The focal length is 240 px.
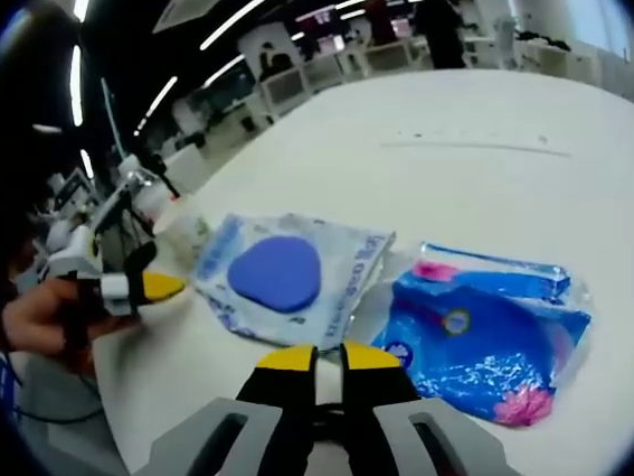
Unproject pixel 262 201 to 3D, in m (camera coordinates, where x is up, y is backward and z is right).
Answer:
(0.056, -0.351, -0.083)

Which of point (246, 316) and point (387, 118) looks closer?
point (246, 316)

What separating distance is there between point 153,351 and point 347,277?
25.3 centimetres

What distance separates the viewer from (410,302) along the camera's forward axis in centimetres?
12.6

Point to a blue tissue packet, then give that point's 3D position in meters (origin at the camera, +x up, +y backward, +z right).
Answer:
[489, 334], at (-0.055, -0.101, 0.098)

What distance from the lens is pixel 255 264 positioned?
228mm

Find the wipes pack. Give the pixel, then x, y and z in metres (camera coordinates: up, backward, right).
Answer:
[287, 278], at (-0.034, -0.200, -0.025)

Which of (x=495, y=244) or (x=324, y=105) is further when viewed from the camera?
(x=324, y=105)

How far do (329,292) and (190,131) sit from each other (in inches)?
189.25

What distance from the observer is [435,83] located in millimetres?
489

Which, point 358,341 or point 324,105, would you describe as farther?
point 324,105

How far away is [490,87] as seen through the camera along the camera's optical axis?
0.367 metres

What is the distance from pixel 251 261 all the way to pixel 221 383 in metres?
0.123

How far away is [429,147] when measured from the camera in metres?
0.276

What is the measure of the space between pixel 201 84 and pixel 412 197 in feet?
15.780

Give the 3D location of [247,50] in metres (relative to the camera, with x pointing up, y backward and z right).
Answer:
(3.204, -3.016, -1.206)

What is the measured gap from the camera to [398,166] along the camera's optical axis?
0.896 ft

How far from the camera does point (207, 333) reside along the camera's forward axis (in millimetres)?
207

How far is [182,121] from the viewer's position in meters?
3.613
